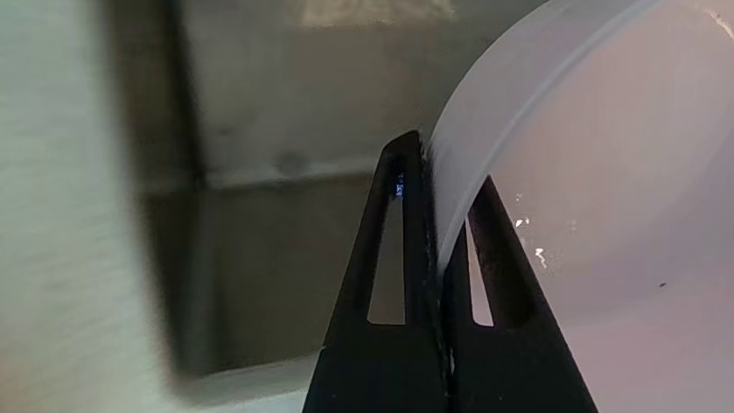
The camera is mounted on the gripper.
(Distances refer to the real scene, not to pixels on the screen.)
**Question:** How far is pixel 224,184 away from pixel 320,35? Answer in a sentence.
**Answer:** Measured point to point, pixel 224,184 and pixel 320,35 are 5.5 in apart.

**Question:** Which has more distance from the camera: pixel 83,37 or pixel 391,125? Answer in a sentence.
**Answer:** Of pixel 391,125 and pixel 83,37, the more remote from the camera is pixel 391,125.

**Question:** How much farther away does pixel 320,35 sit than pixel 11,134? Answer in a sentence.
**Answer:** The depth offset of pixel 320,35 relative to pixel 11,134 is 8.6 in.

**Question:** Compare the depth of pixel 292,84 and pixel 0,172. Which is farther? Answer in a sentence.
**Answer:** From the camera's viewpoint, the farther of pixel 292,84 and pixel 0,172 is pixel 292,84.

